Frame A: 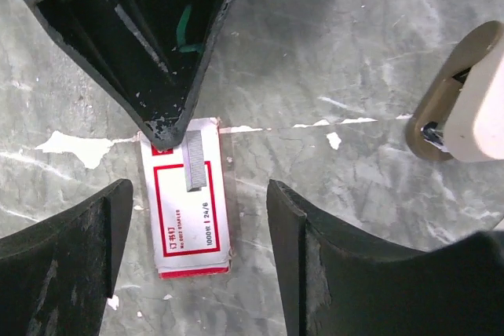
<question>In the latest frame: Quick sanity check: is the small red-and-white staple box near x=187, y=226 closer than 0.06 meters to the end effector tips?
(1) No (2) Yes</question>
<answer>2</answer>
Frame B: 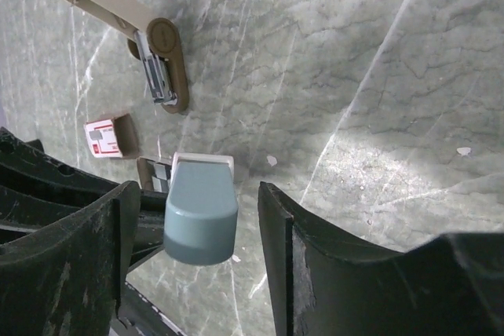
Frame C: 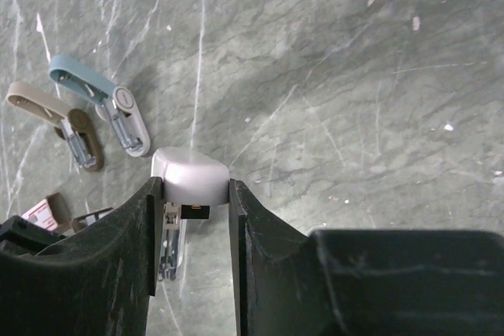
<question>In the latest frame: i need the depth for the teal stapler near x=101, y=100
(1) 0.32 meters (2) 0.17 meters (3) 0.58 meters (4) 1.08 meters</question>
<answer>1</answer>
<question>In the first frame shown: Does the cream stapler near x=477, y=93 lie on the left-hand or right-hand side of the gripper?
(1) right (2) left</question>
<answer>1</answer>
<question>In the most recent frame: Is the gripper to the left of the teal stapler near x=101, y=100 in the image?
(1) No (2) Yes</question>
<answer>1</answer>
